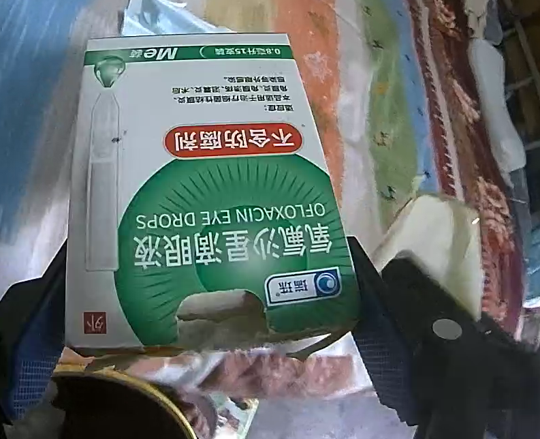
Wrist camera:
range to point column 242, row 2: 38.6 centimetres
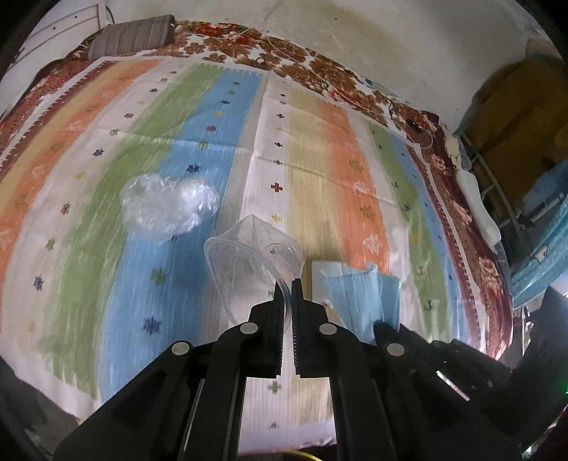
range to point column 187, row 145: 32.7 centimetres
